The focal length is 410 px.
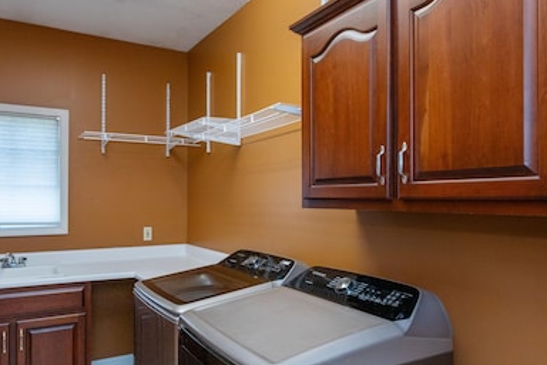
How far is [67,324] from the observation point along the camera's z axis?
8.16 ft

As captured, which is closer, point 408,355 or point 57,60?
point 408,355

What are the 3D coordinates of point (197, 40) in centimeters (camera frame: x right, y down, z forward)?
(-62, -113, 330)

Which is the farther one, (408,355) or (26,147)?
(26,147)

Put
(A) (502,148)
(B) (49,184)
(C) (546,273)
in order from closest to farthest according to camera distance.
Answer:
(A) (502,148) < (C) (546,273) < (B) (49,184)

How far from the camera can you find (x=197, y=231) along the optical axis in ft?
10.9

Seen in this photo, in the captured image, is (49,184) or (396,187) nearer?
(396,187)

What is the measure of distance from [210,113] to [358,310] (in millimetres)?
2081

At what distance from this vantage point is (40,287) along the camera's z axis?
2.41 m

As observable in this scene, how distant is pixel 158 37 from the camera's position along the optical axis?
322 cm

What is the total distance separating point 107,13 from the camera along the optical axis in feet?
9.12

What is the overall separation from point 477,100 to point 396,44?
0.33m

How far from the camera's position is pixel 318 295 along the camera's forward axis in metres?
1.62

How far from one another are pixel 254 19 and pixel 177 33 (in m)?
0.82

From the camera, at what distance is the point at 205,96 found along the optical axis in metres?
3.20

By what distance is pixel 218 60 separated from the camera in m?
3.02

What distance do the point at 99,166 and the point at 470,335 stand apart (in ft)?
9.03

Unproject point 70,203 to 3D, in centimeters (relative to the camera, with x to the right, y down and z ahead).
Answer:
(-154, 16, 301)

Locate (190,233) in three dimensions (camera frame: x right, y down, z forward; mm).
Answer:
(-722, 435, 3468)

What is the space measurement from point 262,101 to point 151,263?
5.01ft

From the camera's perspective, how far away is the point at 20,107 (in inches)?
112

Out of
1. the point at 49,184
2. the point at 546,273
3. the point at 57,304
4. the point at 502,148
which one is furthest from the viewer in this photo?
the point at 49,184

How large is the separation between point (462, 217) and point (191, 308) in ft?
3.36
